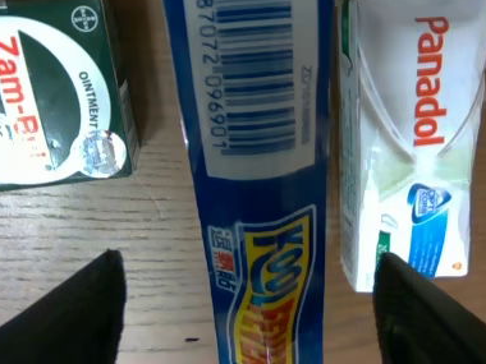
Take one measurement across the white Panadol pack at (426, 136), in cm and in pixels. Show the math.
True size ≈ 4.9 cm
Endpoints: (342, 136), (476, 136)
Size in the image = 476 - 342 = 134 px
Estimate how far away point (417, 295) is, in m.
0.073
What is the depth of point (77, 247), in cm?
18.2
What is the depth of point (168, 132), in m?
0.169
